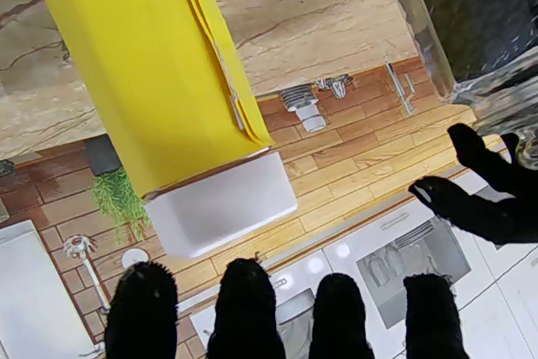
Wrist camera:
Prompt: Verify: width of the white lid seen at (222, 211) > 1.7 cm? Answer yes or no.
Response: Yes

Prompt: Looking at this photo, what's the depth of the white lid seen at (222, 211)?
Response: 19.1 cm

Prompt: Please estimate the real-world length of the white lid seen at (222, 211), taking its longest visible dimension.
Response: 6.8 cm

